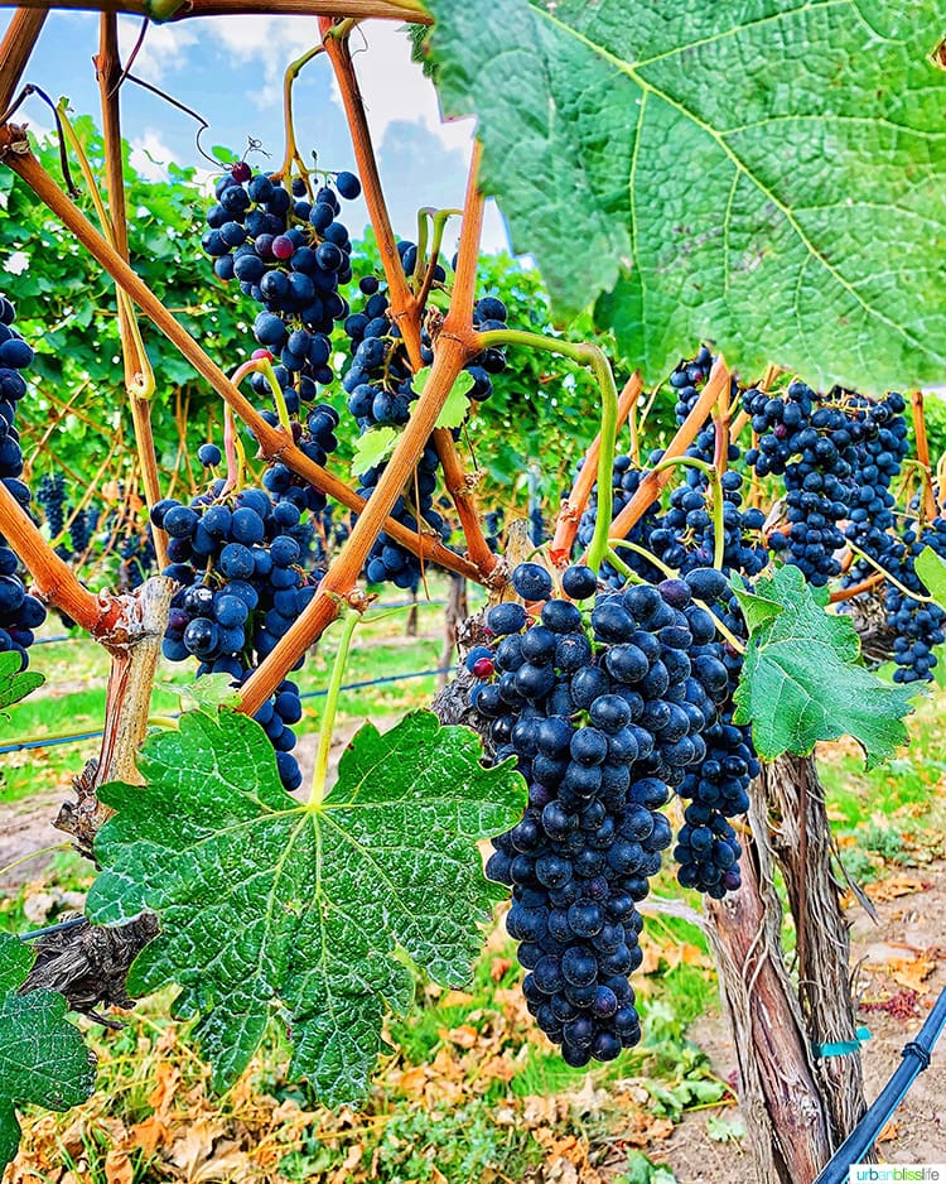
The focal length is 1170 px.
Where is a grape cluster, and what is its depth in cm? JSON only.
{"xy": [592, 783], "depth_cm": 40.1}
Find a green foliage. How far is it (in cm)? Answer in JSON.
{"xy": [303, 882], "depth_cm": 37.3}
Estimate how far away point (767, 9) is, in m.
0.29
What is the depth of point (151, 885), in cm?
36.1
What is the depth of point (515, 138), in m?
0.28
